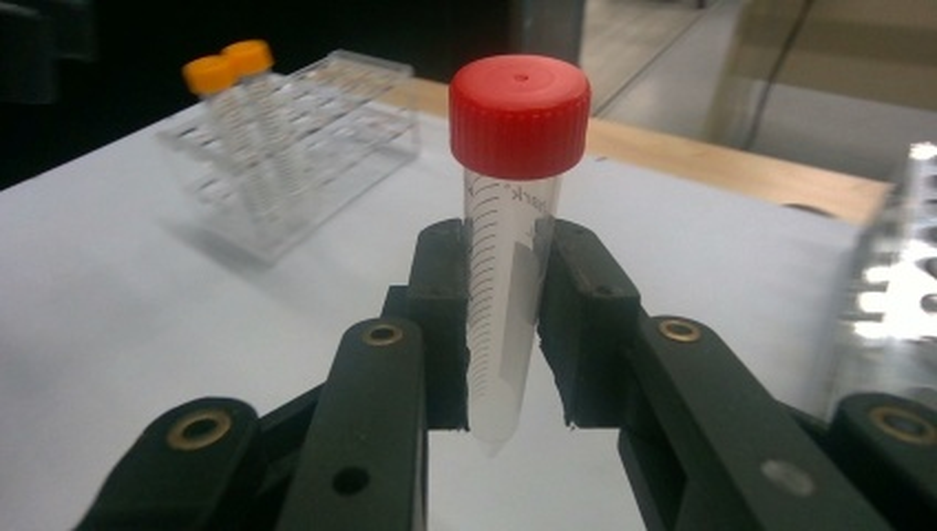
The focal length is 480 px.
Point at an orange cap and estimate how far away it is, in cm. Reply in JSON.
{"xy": [206, 71], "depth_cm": 23.6}
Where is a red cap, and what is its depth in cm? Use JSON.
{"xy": [518, 94], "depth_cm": 6.2}
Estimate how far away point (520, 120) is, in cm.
6.1
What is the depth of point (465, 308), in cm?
7.8
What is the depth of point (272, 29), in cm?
109.9
